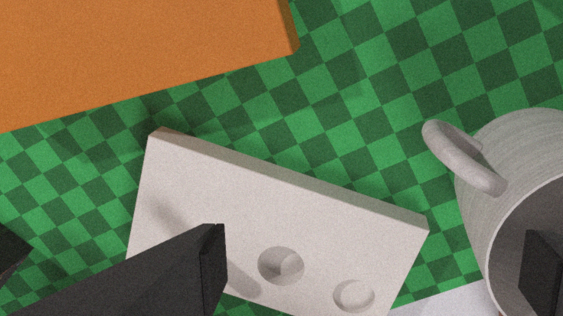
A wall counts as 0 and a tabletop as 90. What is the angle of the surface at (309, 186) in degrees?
About 1 degree
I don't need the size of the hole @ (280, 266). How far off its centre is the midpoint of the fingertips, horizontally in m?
About 0.120 m
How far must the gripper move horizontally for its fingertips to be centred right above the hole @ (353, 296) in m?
About 0.129 m
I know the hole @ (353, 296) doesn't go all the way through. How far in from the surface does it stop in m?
About 0.004 m
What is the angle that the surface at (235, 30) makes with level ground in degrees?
About 0 degrees
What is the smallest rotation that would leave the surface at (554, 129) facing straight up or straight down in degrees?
About 88 degrees
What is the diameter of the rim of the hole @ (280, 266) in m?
About 0.032 m
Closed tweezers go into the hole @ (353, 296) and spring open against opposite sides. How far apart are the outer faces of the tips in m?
About 0.028 m
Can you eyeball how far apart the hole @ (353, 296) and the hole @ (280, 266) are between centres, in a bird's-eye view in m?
About 0.053 m
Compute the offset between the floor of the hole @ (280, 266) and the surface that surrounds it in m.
About 0.011 m
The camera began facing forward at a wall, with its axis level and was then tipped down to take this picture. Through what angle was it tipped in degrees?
About 65 degrees
